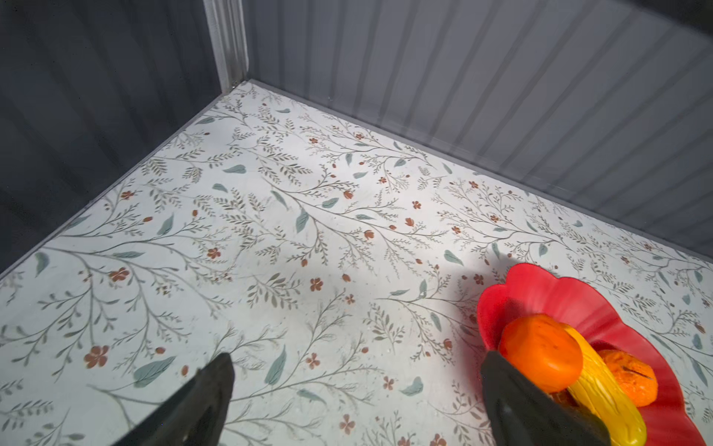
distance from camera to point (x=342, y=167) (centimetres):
43.2
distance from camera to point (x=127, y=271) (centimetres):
27.1
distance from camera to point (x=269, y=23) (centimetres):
46.9
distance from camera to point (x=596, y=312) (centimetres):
32.8
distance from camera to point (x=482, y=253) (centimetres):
39.5
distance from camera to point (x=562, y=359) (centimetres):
25.0
